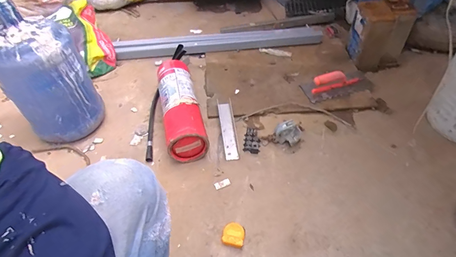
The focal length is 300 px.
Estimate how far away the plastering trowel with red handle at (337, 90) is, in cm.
117.5
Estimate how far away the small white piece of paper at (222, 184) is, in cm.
93.8
